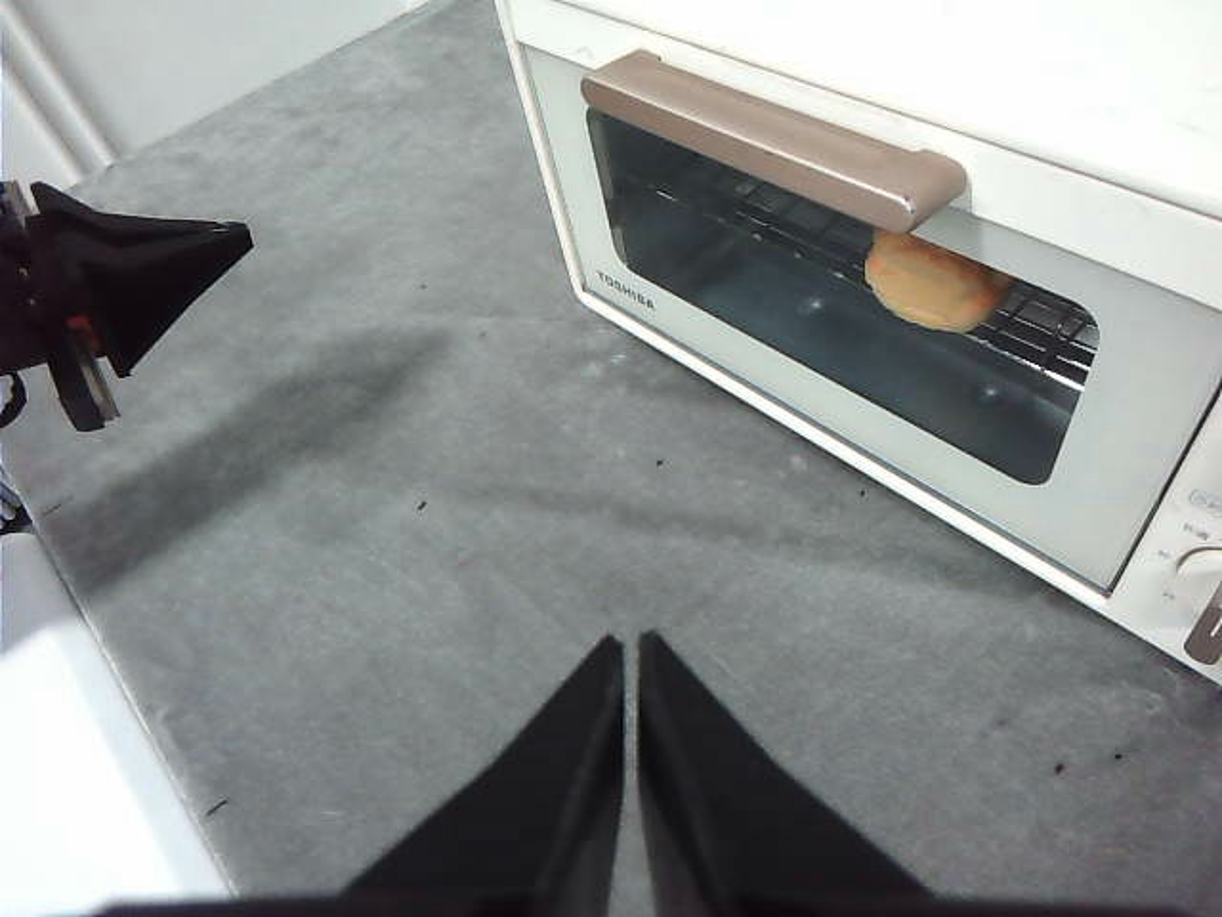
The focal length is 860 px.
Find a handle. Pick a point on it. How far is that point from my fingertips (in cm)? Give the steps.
Where the fingertips would meet: at (633, 662), depth ≈ 12.3 cm
Handle: at (888, 186), depth ≈ 23.3 cm
Ahead = object depth - fingertip depth = 23.3 - 12.3 = 11.0 cm
Right of the fingertips ≈ 7.0 cm
Down from the fingertips ≈ -10.2 cm
Straight-line distance = sqrt(ahead^2 + right^2 + down^2) = sqrt(11.0^2 + 7.0^2 + (-10.2)^2) = 16.6 cm
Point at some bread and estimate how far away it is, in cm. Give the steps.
Pixel: (936, 287)
Edge pixels: (866, 260), (989, 310)
Size in pixels = sqrt((989 - 866)^2 + (310 - 260)^2) = 133 px
Physical size ≈ 4.7 cm
Depth = focal length * physical size / size in pixels = 860 * 4.7 / 133 = 30.4 cm
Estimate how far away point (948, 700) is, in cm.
33.6
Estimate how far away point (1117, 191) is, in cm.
21.2
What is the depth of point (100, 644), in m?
0.416
